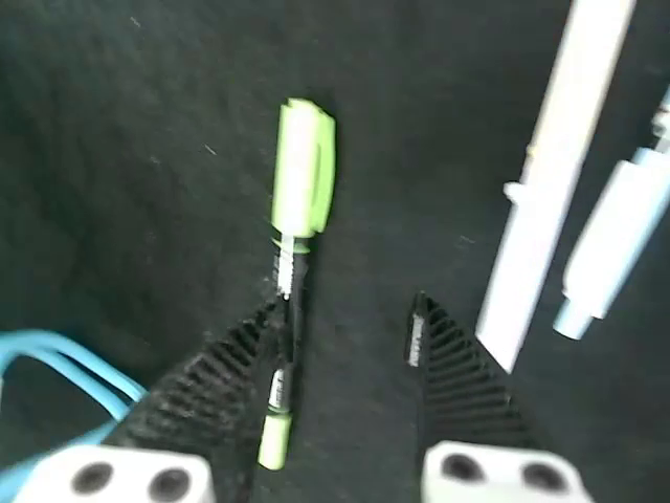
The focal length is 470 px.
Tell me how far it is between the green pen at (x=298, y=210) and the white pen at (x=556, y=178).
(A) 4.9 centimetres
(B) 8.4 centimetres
(B)
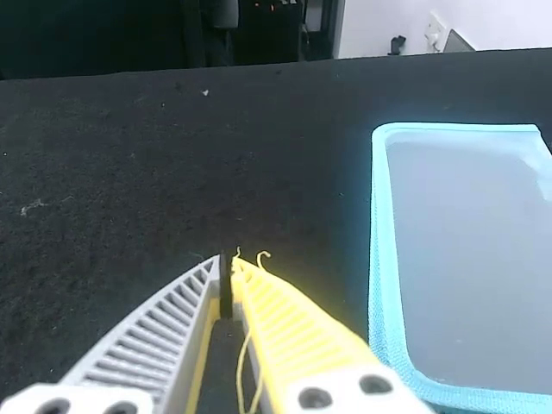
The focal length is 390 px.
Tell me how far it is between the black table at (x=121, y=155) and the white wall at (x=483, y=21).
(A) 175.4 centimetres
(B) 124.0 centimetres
(B)
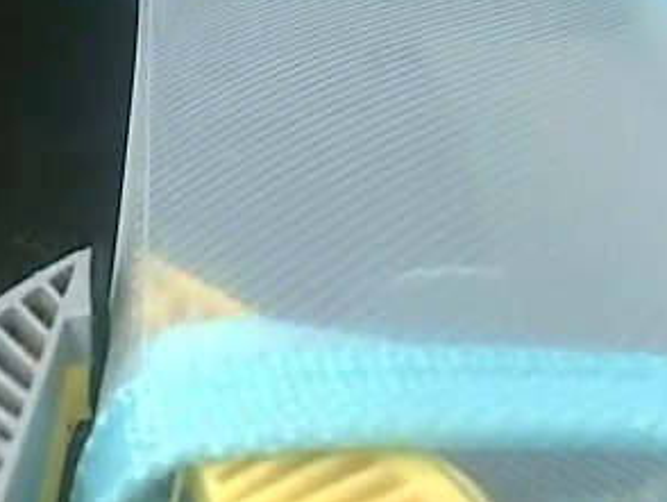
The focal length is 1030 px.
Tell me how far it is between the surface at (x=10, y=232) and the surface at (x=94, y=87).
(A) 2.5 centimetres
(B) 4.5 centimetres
(B)
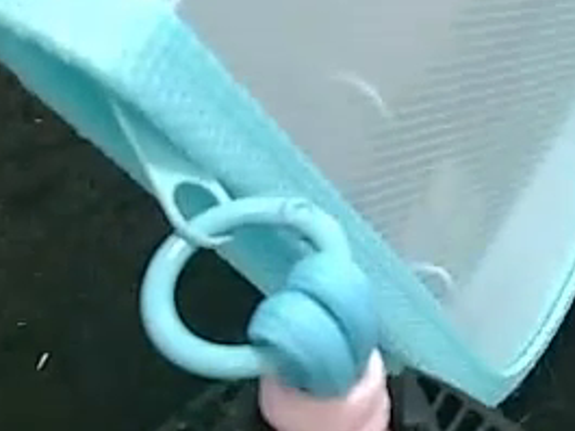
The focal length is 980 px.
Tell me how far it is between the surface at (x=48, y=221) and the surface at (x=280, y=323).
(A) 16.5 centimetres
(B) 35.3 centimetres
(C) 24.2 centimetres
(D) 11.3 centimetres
(D)
